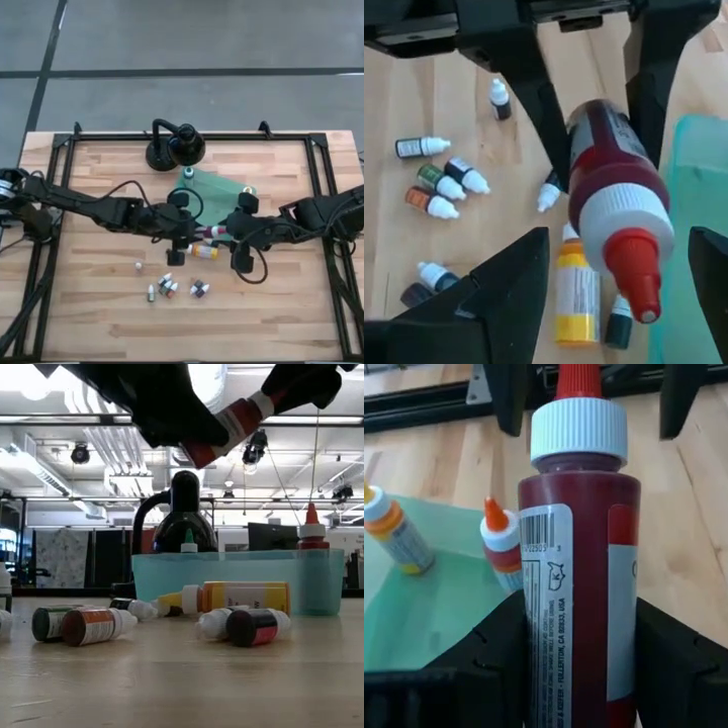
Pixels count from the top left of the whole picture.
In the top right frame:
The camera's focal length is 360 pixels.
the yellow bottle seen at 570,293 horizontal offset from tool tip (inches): left: 1.1
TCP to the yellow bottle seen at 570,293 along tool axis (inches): 5.2
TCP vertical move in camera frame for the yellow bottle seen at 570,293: down
